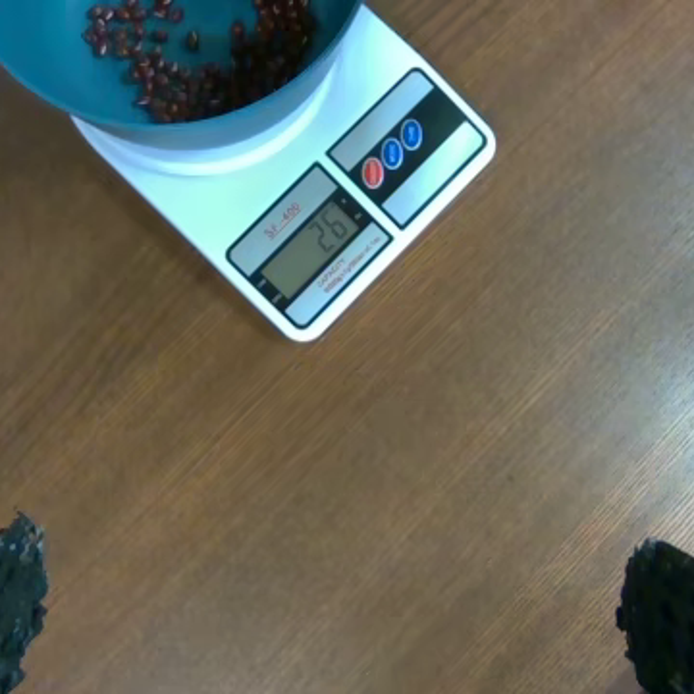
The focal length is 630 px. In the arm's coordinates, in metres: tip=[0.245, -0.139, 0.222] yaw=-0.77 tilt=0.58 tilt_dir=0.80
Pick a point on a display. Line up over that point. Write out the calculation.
Display: at (328, 230)
Going straight down, the gripper lands at: (343, 467)
Error right in the picture ≈ -0.008 m
Error up in the picture ≈ 0.120 m
Picture right, in the arm's axes = (cos(yaw), sin(yaw)) = (cos(-0.77), sin(-0.77)) = (0.718, -0.696)
Picture up, in the arm's axes = (-sin(yaw), cos(yaw)) = (0.696, 0.718)
Move = error right × picture right + error up × picture up = -0.008 × (0.718, -0.696) + 0.120 × (0.696, 0.718) = (0.078, 0.092) m
Target = tip + move = (0.245, -0.139) + (0.078, 0.092) = (0.323, -0.047) m
Distance to move = √(0.078² + 0.092²) = 0.121 m
Lined up before the move (within 0.02 m)? 0.121 ≥ 0.02, so no
